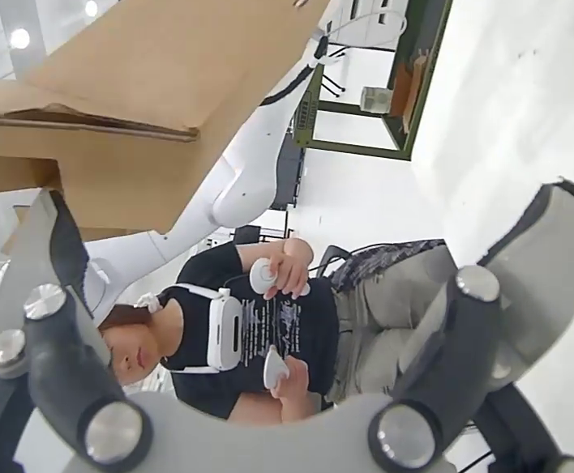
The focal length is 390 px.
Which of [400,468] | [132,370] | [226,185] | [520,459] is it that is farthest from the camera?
[132,370]

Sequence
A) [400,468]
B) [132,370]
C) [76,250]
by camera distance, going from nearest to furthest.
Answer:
[400,468] → [76,250] → [132,370]

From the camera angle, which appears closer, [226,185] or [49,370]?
[49,370]

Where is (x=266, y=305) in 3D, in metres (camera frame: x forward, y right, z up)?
(0.901, -0.056, -0.150)

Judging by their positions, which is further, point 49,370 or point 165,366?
point 165,366

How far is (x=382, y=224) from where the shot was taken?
2.544 meters

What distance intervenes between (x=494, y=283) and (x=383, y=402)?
3.3 cm

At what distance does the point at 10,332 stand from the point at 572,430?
356 millimetres

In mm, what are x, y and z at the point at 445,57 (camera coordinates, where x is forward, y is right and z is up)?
(504, 218, 248)

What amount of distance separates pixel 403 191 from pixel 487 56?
191.5 cm

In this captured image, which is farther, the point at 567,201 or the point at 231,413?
the point at 231,413

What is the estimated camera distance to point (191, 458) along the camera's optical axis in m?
0.061

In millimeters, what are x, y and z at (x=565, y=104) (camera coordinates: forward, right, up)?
(285, 217, 101)

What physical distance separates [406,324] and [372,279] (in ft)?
0.393

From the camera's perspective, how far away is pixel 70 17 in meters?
4.453

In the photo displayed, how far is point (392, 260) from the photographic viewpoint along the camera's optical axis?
0.882 m

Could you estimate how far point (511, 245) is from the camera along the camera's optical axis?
83 millimetres

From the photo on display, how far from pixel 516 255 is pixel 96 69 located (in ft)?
0.472

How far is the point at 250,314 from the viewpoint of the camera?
89.0 cm

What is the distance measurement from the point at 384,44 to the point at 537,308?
1859mm

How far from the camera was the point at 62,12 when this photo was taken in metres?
4.320

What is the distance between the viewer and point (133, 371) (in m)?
0.838

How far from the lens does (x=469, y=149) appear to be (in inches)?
17.43
